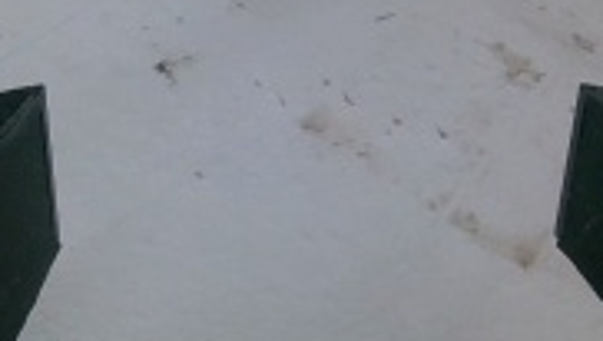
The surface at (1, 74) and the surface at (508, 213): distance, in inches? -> Around 6.1 inches
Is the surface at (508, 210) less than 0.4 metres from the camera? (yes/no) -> Yes
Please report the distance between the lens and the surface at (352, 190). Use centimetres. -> Around 20.4 centimetres
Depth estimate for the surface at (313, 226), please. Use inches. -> Around 7.6 inches
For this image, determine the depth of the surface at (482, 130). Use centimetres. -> Around 22.5 centimetres
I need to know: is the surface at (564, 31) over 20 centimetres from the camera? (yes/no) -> Yes
